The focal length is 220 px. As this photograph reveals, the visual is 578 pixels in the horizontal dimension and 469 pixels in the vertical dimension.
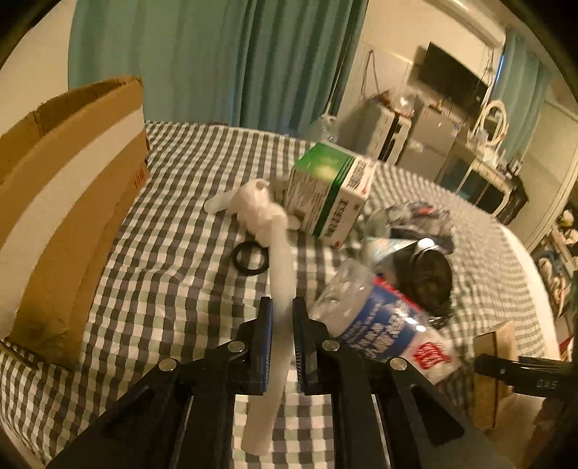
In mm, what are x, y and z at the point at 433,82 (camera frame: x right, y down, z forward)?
(1258, -1340, 1149)

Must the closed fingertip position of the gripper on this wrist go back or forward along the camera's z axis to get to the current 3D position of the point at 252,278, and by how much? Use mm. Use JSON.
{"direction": "forward", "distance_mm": 94}

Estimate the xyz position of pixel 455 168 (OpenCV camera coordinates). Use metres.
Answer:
(1.559, -0.676, 1.465)

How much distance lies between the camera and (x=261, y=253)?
0.24 metres

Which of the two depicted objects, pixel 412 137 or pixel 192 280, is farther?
pixel 412 137

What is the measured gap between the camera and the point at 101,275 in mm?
180

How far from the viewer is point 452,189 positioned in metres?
1.59

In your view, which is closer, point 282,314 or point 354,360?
point 354,360

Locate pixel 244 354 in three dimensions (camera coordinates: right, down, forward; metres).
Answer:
(-0.015, 0.042, 0.076)

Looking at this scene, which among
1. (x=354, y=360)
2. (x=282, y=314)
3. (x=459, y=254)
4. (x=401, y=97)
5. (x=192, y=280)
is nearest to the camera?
(x=354, y=360)

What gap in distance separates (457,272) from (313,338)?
371mm

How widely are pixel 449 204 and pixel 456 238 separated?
150 mm

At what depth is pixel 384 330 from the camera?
0.14m

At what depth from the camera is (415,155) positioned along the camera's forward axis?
1454 mm

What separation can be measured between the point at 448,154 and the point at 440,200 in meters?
1.54

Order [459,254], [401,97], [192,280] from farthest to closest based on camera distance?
1. [401,97]
2. [459,254]
3. [192,280]

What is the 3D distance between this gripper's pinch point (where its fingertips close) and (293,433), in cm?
12.1

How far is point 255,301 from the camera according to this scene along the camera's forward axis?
207 mm

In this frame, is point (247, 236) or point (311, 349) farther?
point (247, 236)

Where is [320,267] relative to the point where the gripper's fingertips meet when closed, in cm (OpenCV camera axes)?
(4.3, -0.7, 11.7)

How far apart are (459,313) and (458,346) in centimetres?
5.5

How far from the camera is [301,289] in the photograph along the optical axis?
22.5cm

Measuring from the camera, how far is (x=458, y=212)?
1.460 feet

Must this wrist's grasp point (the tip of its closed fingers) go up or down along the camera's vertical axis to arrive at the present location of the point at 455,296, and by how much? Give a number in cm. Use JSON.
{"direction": "down", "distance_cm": 4.9}

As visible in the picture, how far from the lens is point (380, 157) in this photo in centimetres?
155.5

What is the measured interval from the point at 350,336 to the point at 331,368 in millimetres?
89

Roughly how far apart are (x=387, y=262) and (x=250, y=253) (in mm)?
143
